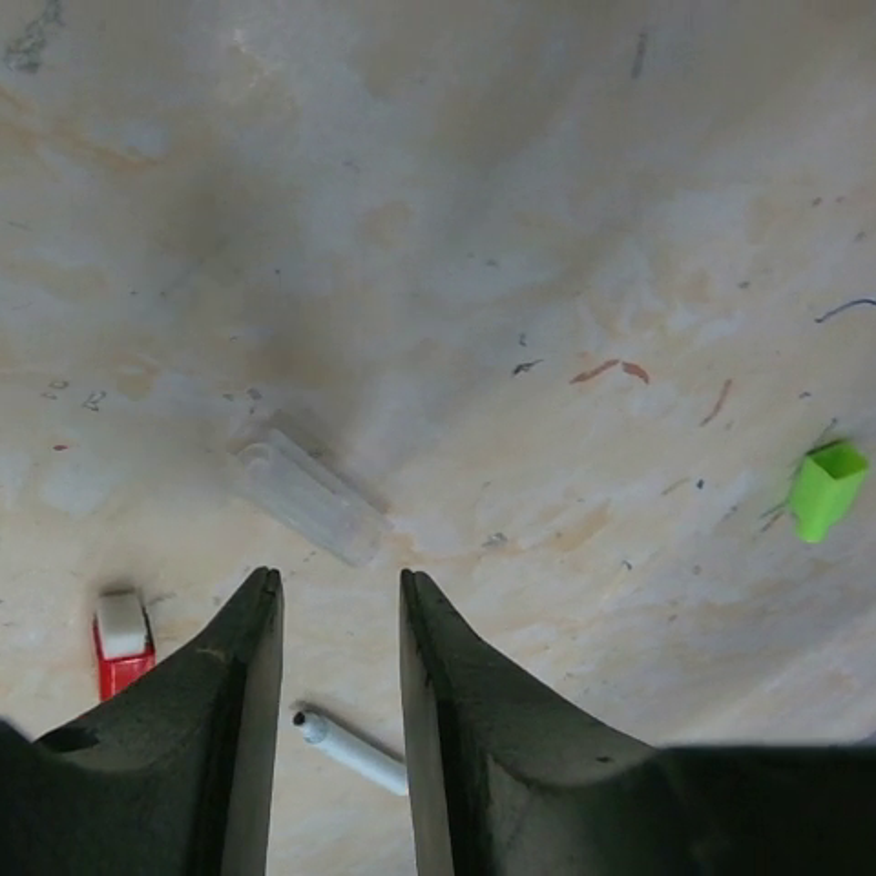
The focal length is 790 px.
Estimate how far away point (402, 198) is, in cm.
13.3
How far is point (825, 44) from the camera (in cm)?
13.9
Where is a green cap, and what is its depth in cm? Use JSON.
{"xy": [831, 475], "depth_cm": 24.1}
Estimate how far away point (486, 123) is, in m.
0.128
